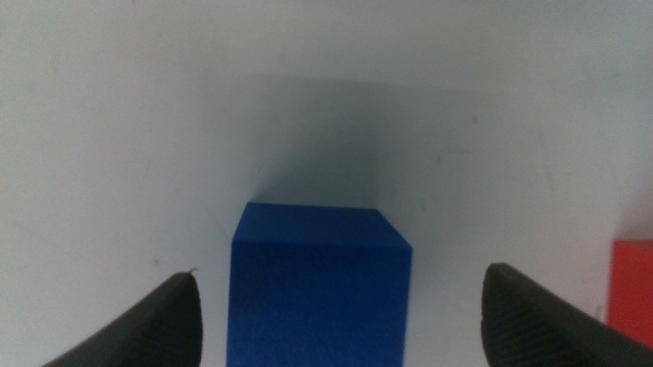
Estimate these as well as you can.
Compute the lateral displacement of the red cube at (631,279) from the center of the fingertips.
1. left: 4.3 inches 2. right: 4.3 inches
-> 2.
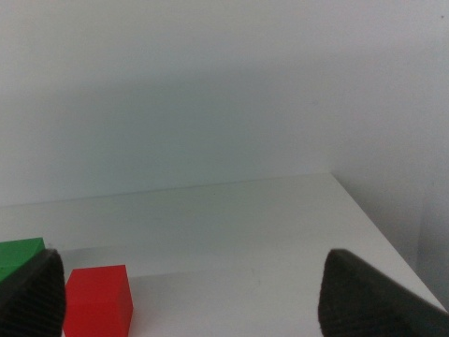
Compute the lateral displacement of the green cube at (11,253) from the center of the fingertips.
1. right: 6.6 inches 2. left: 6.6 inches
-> 2.
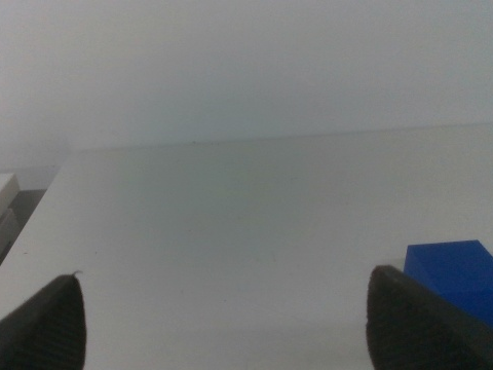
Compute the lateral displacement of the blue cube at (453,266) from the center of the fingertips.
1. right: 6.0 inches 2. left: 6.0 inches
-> 1.
